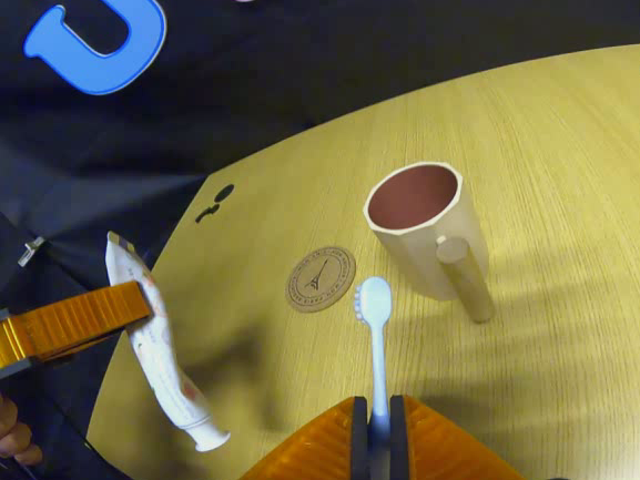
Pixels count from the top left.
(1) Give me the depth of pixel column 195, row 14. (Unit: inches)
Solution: 17.8 inches.
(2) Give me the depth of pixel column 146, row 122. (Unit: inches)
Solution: 26.7 inches.
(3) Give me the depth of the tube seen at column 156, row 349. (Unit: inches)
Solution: 7.8 inches.
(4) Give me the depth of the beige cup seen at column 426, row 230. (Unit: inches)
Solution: 8.4 inches.
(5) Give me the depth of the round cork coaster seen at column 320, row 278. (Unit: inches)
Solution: 15.3 inches.
